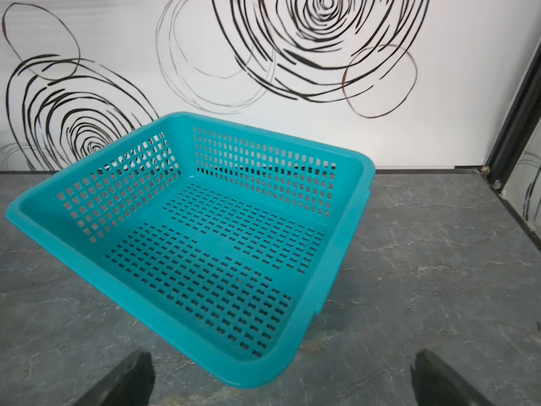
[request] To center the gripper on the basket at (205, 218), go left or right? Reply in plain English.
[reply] To center on the basket at (205, 218), the arm must translate left.
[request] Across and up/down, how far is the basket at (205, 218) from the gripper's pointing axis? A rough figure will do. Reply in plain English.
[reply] Aligning the claw with the basket at (205, 218) in the gripper's own frame takes 120 mm left and 150 mm down.
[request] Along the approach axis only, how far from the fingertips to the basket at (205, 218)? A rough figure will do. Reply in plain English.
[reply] Counting only the direction the gripper points, the basket at (205, 218) is ahead of the jaw tips by 283 mm.
